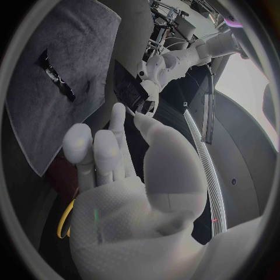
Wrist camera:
1. what is distance of the surface at (78, 109) to the camera
A rough figure will do.
roughly 0.2 meters
2. How much farther off is the surface at (201, 79) than the surface at (72, 171)? A rough figure will do.
roughly 1.6 meters
3. Say the depth of the surface at (179, 97). A rough figure will do.
roughly 2.2 meters
4. Range to the surface at (188, 78)? A rough figure will do.
roughly 1.9 meters
